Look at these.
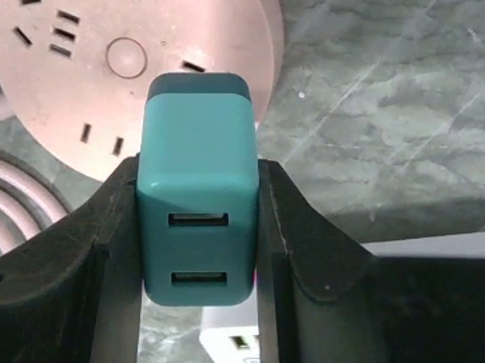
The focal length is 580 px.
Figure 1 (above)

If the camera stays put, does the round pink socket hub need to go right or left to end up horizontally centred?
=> Right.
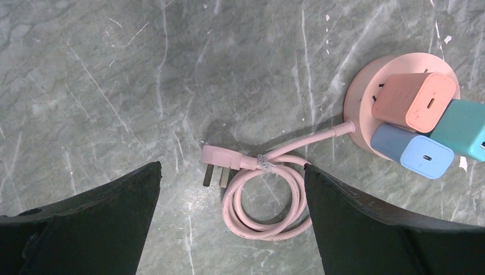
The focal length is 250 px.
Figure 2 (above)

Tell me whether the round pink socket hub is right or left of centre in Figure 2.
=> Right.
